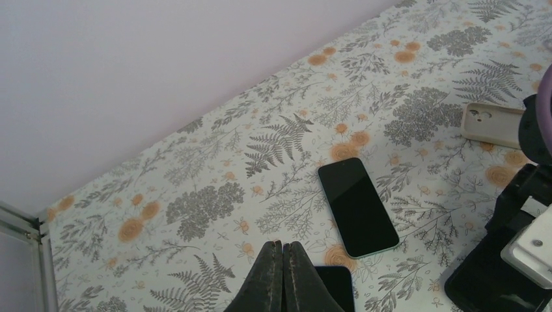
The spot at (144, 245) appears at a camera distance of 42.6 cm.
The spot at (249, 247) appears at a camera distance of 39.4 cm.
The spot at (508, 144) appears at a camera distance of 41.4 cm.
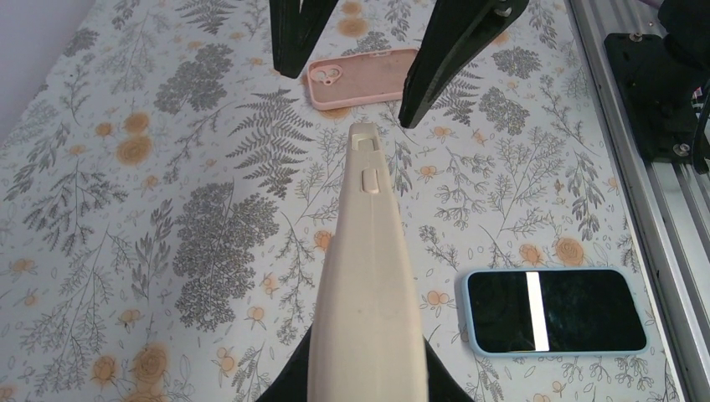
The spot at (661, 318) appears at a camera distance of 32.4 cm.
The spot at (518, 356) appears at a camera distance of 31.0 cm.
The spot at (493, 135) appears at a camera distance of 42.0 cm.
